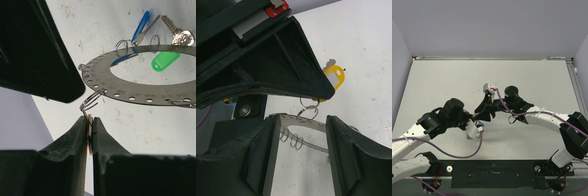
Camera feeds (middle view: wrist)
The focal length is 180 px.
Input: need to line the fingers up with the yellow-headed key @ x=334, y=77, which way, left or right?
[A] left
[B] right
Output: B
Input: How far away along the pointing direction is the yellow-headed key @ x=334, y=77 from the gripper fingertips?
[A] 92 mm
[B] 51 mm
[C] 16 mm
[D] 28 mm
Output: B
